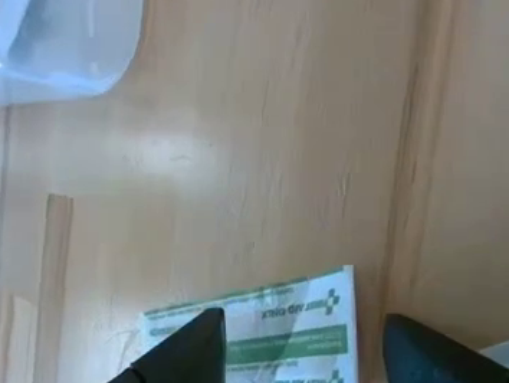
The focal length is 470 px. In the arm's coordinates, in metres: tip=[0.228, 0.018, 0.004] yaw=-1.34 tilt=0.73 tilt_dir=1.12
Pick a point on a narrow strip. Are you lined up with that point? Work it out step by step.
Narrow strip: pixel (262, 346)
Spot straight below the gripper: (340, 329)
Offset right in the picture ~ -0.025 m
Offset up in the picture ~ -0.006 m
Picture right, in the arm's axes = (cos(yaw), sin(yaw)) = (cos(-1.34), sin(-1.34)) = (0.229, -0.973)
Picture up, in the arm's axes = (-sin(yaw), cos(yaw)) = (0.973, 0.229)
Move = offset right * picture right + offset up * picture up = -0.025 * (0.229, -0.973) + (-0.006) * (0.973, 0.229) = (-0.012, 0.023) m
New position = tip + move = (0.228, 0.018) + (-0.012, 0.023) = (0.216, 0.041) m
Length of the move = sqrt((-0.012)**2 + 0.023**2) = 0.026 m
Lined up (within 0.02 m)? 0.026 >= 0.02, so no
